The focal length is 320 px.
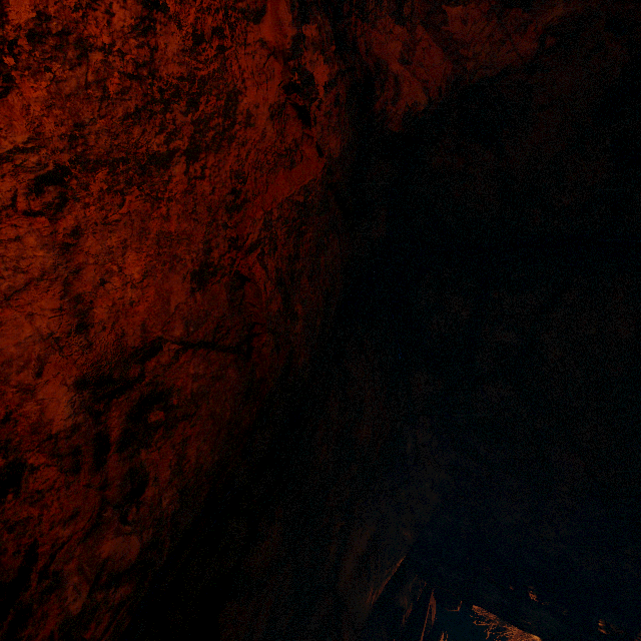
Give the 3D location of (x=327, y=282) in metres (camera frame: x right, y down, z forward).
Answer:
(0.04, -0.25, 2.09)

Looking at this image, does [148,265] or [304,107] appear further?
[304,107]

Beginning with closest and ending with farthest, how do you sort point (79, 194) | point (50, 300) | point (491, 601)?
point (50, 300)
point (79, 194)
point (491, 601)

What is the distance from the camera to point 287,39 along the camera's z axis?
161cm

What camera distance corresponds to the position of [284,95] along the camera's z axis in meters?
1.64

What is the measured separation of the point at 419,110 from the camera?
234cm

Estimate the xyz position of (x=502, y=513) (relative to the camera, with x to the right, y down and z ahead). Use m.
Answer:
(2.64, 2.80, 4.66)

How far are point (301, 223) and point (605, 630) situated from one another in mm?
5914

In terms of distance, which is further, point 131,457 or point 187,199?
point 187,199

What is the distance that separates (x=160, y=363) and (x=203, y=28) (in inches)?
51.7

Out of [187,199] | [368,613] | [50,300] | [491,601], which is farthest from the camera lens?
[491,601]

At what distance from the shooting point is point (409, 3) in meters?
2.26

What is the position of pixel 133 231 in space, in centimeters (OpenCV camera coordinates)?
(-64, -30, 110)

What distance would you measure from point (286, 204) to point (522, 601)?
5.55m

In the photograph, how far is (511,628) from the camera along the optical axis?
5070mm

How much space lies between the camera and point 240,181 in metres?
1.48

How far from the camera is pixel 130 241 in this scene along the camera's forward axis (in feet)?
3.58

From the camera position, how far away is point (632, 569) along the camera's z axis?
13.0ft

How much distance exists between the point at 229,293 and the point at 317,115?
117 centimetres

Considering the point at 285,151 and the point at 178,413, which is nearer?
the point at 178,413

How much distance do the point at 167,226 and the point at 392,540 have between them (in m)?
4.58

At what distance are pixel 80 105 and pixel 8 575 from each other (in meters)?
1.27

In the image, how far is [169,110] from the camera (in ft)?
3.89
